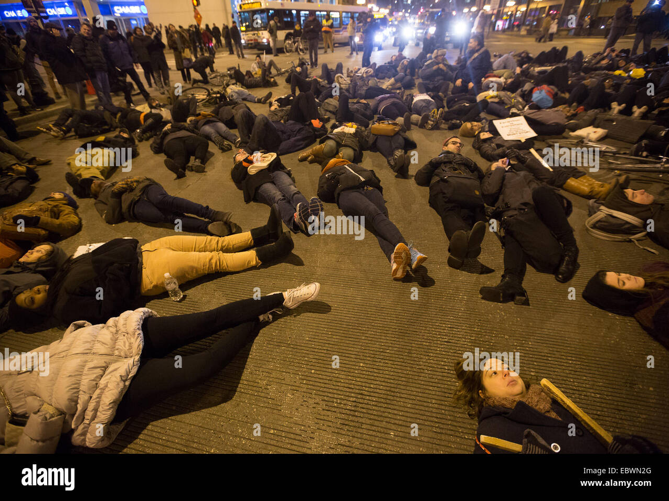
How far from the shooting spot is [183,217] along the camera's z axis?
123 inches

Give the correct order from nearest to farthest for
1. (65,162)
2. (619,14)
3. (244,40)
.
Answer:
(65,162) < (619,14) < (244,40)

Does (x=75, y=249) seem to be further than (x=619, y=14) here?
No

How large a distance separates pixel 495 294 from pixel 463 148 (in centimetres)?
381

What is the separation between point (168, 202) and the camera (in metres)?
3.06

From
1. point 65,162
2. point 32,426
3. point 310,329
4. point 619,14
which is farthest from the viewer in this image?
point 619,14

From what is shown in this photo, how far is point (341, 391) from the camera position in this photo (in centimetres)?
180

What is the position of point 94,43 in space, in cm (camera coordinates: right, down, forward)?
(-572, -496, 640)

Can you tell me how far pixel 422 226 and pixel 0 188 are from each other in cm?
571

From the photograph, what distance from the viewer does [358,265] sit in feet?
8.82

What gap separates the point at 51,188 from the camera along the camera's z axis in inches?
166

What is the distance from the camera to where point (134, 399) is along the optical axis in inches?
61.3

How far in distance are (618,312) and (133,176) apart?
6.43 metres

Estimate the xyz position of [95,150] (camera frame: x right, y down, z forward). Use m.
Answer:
(-3.91, -1.64, 4.39)

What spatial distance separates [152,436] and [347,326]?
1430 millimetres

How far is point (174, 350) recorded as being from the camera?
6.59 ft

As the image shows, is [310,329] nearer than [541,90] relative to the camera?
Yes

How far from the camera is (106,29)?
707cm

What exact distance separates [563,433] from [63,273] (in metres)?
3.45

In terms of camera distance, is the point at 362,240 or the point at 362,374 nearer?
the point at 362,374

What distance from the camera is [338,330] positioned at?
2.14 metres

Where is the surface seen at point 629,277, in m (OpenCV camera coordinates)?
(2.25, 0.21, 2.00)

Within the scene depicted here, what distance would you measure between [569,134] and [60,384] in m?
7.70
